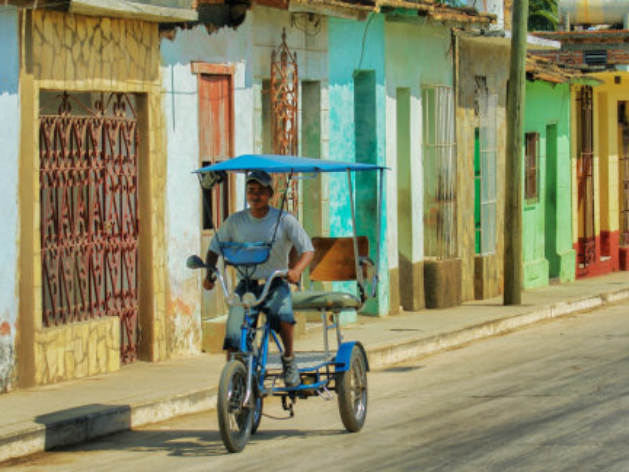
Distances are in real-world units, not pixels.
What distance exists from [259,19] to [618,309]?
8.86 m

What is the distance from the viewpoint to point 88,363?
14.2 metres

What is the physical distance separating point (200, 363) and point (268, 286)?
4.86 m

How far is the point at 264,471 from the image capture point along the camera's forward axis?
946 cm

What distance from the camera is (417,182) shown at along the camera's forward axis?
72.0 feet

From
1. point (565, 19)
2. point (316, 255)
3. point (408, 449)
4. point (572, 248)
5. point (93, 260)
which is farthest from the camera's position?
point (565, 19)

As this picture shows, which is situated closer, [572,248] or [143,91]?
[143,91]

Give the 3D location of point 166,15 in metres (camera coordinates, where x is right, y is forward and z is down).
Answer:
(-1.43, 14.89, -2.13)

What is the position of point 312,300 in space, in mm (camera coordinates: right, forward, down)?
(-16, 11128, 467)

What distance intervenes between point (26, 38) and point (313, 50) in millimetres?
6147

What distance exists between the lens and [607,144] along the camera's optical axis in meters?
32.0

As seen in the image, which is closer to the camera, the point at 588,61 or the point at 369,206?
the point at 369,206

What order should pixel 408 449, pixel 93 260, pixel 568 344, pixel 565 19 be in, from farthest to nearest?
pixel 565 19 → pixel 568 344 → pixel 93 260 → pixel 408 449

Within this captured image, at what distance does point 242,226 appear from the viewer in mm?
10922

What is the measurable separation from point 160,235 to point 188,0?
2408 millimetres

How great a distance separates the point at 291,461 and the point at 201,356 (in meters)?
6.20

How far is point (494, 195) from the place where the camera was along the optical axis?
25.3 m

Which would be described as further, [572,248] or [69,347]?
[572,248]

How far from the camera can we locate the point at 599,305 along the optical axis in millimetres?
24785

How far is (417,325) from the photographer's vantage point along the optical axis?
19.5 meters

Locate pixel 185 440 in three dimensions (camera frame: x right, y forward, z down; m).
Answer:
(-0.92, 11.07, 1.46)

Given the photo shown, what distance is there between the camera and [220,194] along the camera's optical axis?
16.9 metres

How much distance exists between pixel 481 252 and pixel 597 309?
6.95 ft
